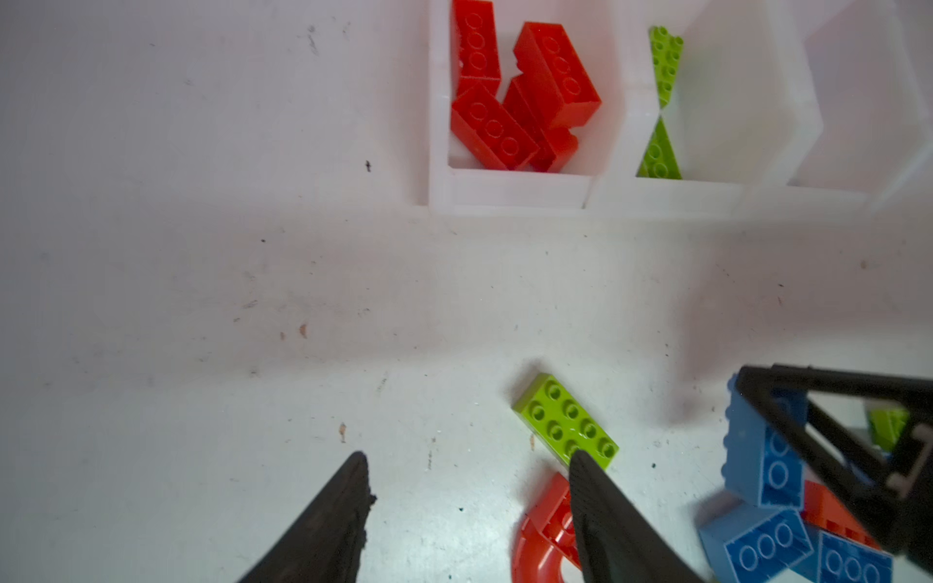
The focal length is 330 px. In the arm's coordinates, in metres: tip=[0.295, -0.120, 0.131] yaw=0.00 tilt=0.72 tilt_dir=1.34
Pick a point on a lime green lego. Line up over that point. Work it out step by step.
Lime green lego: pixel (549, 409)
Where the gripper would land: (428, 416)
Gap right in the image ≈ 0.074 m
Gap up in the image ≈ 0.003 m
Image right, in the arm's axes = (cos(yaw), sin(yaw)) = (cos(0.00), sin(0.00)) = (1.000, 0.000)
Image up, in the arm's axes = (-sin(yaw), cos(yaw)) = (0.000, 1.000)
Move = gap right × image right + gap up × image up = 0.074 × (1.000, 0.000) + 0.003 × (0.000, 1.000) = (0.074, 0.003) m
Goal = tip + move = (0.295, -0.120) + (0.074, 0.003) = (0.369, -0.117) m
Distance to move = √(0.074² + 0.003²) = 0.074 m
Already lined up (within 0.02 m)? 0.074 ≥ 0.02, so no
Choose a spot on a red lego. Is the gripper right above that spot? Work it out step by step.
Red lego: pixel (565, 94)
Where the gripper would land: (428, 416)
Gap right in the image ≈ 0.076 m
Gap up in the image ≈ 0.184 m
Image right, in the arm's axes = (cos(yaw), sin(yaw)) = (cos(0.00), sin(0.00)) = (1.000, 0.000)
Image up, in the arm's axes = (-sin(yaw), cos(yaw)) = (0.000, 1.000)
Move = gap right × image right + gap up × image up = 0.076 × (1.000, 0.000) + 0.184 × (0.000, 1.000) = (0.076, 0.184) m
Goal = tip + move = (0.295, -0.120) + (0.076, 0.184) = (0.371, 0.064) m
Distance to move = √(0.076² + 0.184²) = 0.199 m
Lined up (within 0.02 m)? 0.199 ≥ 0.02, so no
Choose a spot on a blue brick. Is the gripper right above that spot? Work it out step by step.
Blue brick: pixel (756, 541)
Where the gripper would land: (428, 416)
Gap right in the image ≈ 0.214 m
Gap up in the image ≈ -0.078 m
Image right, in the arm's axes = (cos(yaw), sin(yaw)) = (cos(0.00), sin(0.00)) = (1.000, 0.000)
Image up, in the arm's axes = (-sin(yaw), cos(yaw)) = (0.000, 1.000)
Move = gap right × image right + gap up × image up = 0.214 × (1.000, 0.000) + (-0.078) × (0.000, 1.000) = (0.214, -0.078) m
Goal = tip + move = (0.295, -0.120) + (0.214, -0.078) = (0.509, -0.198) m
Distance to move = √(0.214² + (-0.078)²) = 0.228 m
Lined up (within 0.02 m)? 0.228 ≥ 0.02, so no
